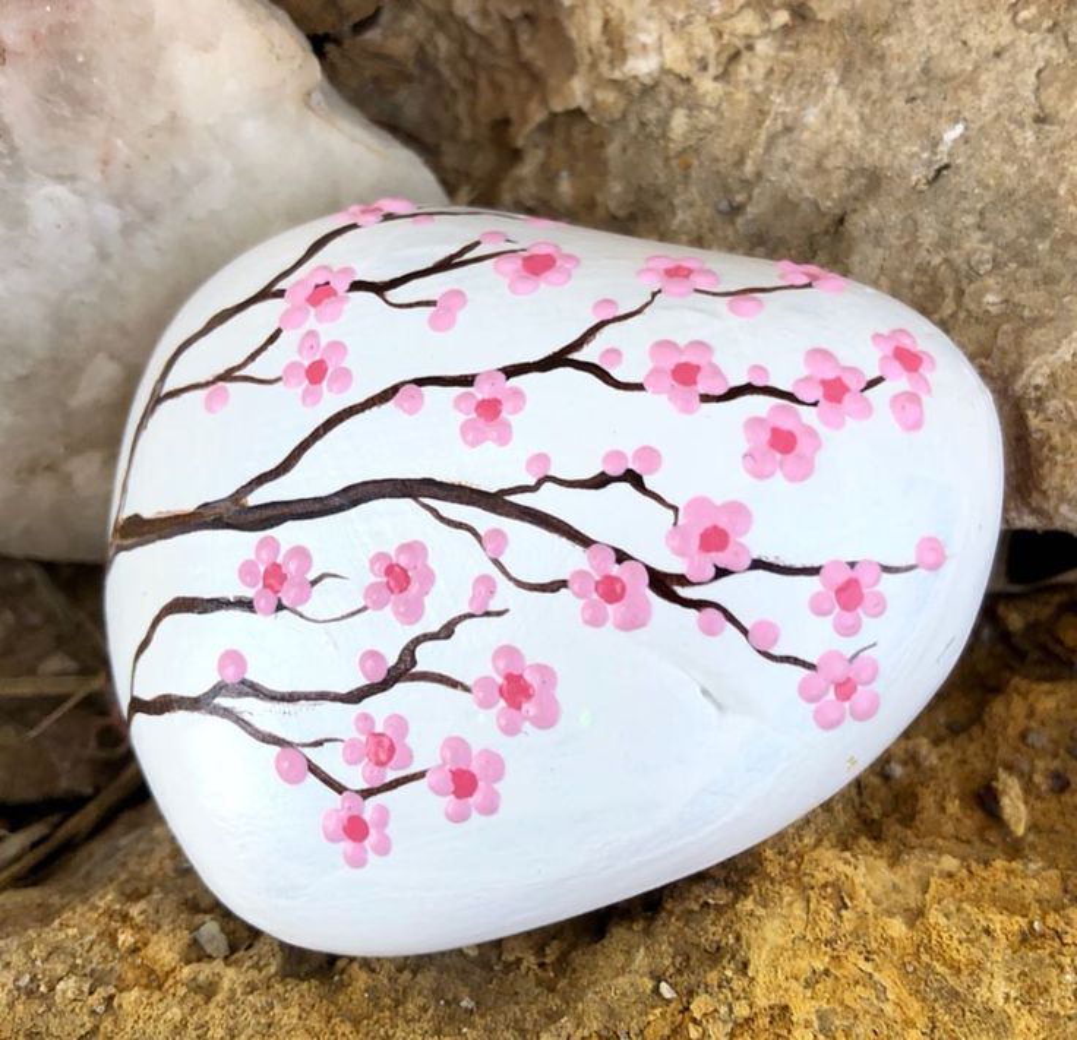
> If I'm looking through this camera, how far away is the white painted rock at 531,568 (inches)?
about 7.7 inches
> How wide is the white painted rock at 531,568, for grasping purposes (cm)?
about 7.4 centimetres
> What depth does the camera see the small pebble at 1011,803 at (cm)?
about 22.1 centimetres
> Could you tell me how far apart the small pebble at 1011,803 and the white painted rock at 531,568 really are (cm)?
about 6.8 centimetres
